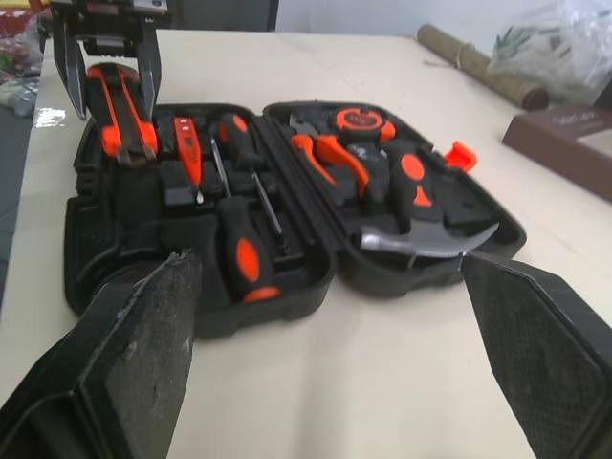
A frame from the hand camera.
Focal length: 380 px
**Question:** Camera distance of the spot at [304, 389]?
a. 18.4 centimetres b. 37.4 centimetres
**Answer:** a. 18.4 centimetres

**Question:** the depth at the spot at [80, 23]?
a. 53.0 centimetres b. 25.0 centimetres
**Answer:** b. 25.0 centimetres

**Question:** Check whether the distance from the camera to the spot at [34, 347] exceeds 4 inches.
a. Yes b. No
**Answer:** a. Yes

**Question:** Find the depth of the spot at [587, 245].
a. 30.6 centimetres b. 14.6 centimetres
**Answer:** a. 30.6 centimetres

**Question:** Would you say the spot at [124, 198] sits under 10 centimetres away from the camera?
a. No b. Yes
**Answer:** a. No

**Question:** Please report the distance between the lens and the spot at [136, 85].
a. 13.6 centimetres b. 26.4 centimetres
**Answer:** b. 26.4 centimetres

